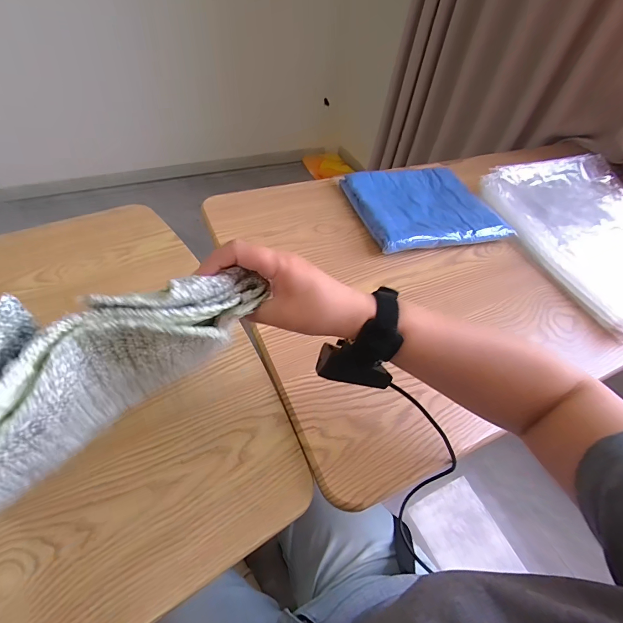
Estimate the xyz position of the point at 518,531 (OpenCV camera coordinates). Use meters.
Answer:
(0.619, 0.659, 1.044)

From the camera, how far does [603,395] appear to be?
0.968 feet

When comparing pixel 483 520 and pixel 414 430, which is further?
pixel 483 520

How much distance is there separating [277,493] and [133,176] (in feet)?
7.378

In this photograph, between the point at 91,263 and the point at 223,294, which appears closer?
the point at 223,294

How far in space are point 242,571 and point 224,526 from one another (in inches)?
26.87

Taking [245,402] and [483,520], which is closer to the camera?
[245,402]

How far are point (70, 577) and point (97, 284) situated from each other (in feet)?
1.230

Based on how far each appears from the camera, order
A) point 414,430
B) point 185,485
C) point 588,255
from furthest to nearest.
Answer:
point 588,255 → point 414,430 → point 185,485

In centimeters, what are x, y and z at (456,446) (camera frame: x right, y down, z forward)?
(18.1, 16.9, 43.6)

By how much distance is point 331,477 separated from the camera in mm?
384

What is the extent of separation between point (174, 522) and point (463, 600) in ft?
0.879

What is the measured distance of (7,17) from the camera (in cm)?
159.8

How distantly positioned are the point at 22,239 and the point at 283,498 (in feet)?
1.823

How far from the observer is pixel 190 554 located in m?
0.335

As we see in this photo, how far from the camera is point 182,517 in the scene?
0.352 metres

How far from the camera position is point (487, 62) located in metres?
1.120

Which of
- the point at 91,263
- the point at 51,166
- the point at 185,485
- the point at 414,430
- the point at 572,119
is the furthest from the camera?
the point at 51,166

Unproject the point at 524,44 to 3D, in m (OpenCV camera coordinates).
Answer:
(0.614, -0.770, 1.006)

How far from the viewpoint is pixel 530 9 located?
968 mm

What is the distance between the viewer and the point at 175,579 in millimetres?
324

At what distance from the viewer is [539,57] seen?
98.0cm

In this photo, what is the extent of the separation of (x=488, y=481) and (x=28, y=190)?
2.840 metres
